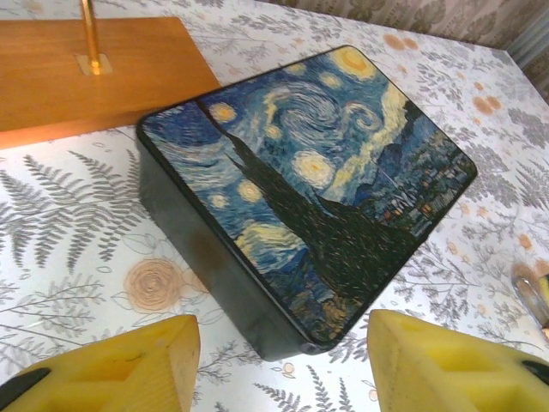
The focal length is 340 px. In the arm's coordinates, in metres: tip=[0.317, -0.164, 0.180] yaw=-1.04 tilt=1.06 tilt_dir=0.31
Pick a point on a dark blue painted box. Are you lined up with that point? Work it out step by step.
Dark blue painted box: pixel (309, 184)
Where the gripper would land if it went straight down: (197, 381)
Gap right in the picture ≈ 0.048 m
Gap up in the picture ≈ 0.112 m
Picture right, in the arm's axes = (cos(yaw), sin(yaw)) = (cos(-1.04), sin(-1.04)) = (0.506, -0.862)
Picture up, in the arm's axes = (-sin(yaw), cos(yaw)) = (0.862, 0.506)
Move = gap right × picture right + gap up × picture up = 0.048 × (0.506, -0.862) + 0.112 × (0.862, 0.506) = (0.121, 0.015) m
Goal = tip + move = (0.317, -0.164) + (0.121, 0.015) = (0.438, -0.149) m
Distance to move = √(0.121² + 0.015²) = 0.122 m
Lined up (within 0.02 m)? 0.122 ≥ 0.02, so no
